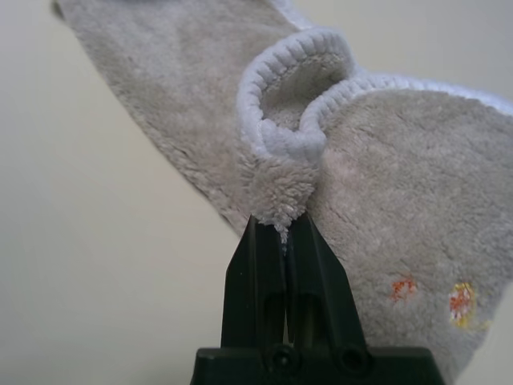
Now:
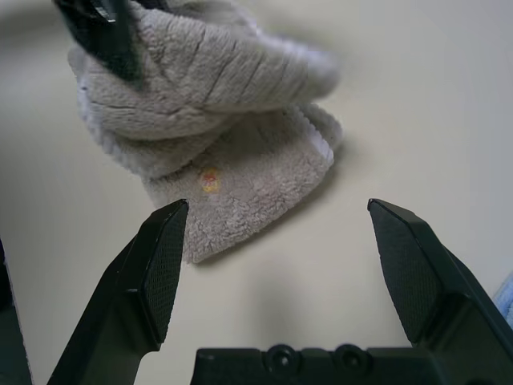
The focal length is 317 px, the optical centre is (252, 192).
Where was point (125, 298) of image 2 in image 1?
on the gripper
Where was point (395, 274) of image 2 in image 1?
on the gripper
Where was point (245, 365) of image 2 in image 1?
on the gripper
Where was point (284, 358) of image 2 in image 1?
on the gripper
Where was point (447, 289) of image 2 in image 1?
on the gripper
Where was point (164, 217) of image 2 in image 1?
on the gripper
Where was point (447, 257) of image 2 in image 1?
on the gripper
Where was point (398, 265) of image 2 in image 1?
on the gripper
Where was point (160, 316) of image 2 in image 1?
on the gripper
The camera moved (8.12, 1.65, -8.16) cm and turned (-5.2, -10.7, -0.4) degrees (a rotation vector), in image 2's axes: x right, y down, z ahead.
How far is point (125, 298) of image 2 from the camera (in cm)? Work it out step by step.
Same point in image 1: it moves with the camera, so can't triangulate
Estimated depth ≈ 7.7 cm
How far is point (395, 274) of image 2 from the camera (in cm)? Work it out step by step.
Same point in image 1: it moves with the camera, so can't triangulate
Estimated depth ≈ 10.4 cm
